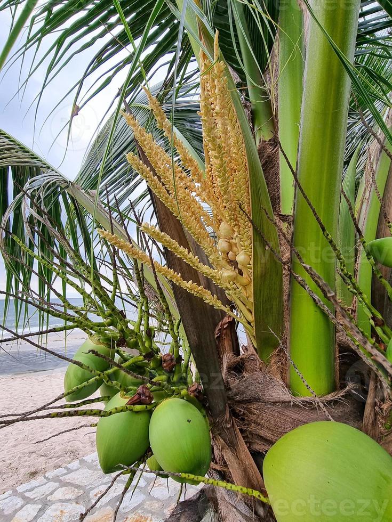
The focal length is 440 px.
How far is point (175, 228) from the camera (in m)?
1.354
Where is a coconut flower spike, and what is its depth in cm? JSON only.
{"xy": [204, 193], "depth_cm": 125.5}
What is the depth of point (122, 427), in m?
1.179
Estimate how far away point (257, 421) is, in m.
1.293
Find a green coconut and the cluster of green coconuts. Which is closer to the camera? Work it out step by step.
Green coconut: at (180, 438), depth ~ 109.4 cm
Cluster of green coconuts: at (143, 426), depth ~ 121.0 cm
Comparison: 109.4 < 121.0
Answer: green coconut
